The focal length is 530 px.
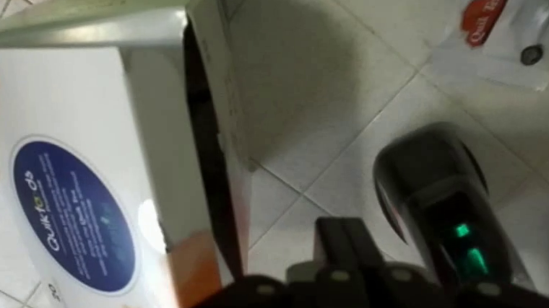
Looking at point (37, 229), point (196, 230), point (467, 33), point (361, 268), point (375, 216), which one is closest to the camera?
point (361, 268)

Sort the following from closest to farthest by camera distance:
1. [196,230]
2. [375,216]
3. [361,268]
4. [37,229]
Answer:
[361,268], [196,230], [37,229], [375,216]

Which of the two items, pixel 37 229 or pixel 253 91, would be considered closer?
pixel 37 229

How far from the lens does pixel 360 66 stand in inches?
12.99

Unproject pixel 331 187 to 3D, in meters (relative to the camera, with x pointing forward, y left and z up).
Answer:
(0.366, -0.039, -0.023)

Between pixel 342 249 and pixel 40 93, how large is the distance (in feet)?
0.362

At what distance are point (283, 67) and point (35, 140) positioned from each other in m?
0.176

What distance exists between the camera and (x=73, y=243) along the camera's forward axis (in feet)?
0.667

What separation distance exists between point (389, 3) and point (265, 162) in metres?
0.123

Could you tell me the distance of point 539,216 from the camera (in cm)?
37.8

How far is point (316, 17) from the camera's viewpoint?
1.039 ft

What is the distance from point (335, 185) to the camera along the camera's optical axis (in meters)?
0.366

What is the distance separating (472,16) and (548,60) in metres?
0.055

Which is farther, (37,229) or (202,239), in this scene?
(37,229)

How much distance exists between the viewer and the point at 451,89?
0.337 meters

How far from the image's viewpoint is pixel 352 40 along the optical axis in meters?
0.323

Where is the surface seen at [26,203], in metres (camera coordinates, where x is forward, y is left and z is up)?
(0.208, 0.101, -0.020)

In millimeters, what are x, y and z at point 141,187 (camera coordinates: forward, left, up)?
(170, 43, -11)

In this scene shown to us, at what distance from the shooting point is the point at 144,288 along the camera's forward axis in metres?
0.192

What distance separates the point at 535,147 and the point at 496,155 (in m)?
0.024

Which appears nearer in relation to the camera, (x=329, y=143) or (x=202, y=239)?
(x=202, y=239)

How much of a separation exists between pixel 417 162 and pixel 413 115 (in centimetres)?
5.1

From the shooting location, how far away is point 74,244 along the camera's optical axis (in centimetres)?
20.4
